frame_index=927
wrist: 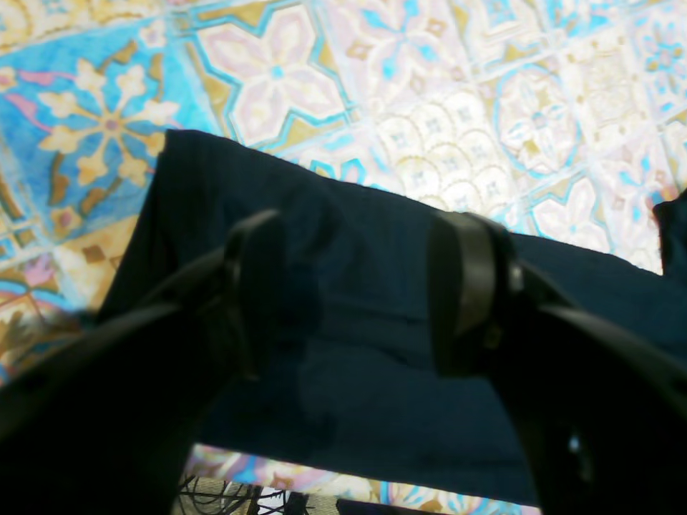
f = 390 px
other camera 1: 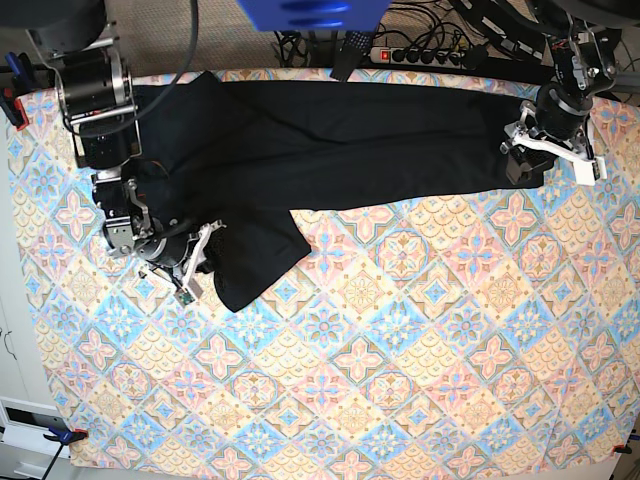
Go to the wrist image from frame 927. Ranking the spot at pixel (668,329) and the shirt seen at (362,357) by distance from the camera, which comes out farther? the spot at pixel (668,329)
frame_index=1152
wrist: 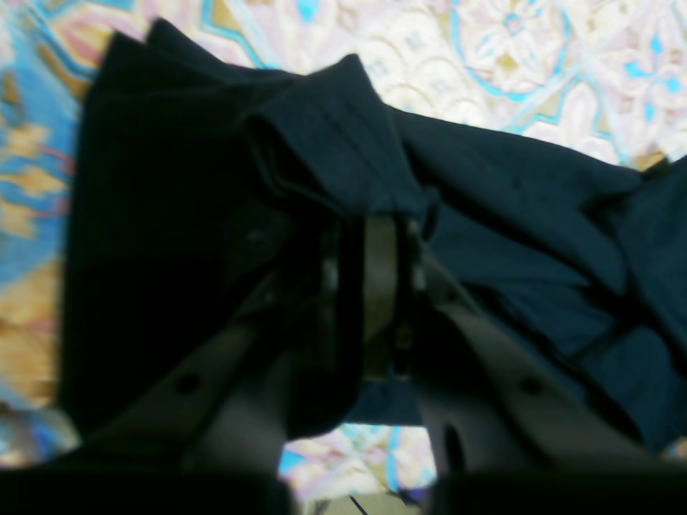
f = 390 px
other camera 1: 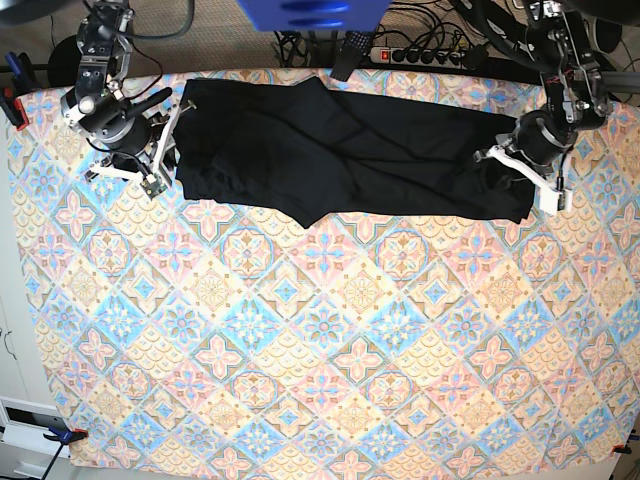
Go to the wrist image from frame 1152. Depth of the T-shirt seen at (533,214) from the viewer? 21.7 cm
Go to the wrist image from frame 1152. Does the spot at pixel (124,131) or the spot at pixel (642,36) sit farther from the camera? the spot at pixel (642,36)
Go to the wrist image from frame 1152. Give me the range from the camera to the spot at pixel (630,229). 23.8 cm
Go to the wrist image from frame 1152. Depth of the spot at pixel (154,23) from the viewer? 18.4 cm
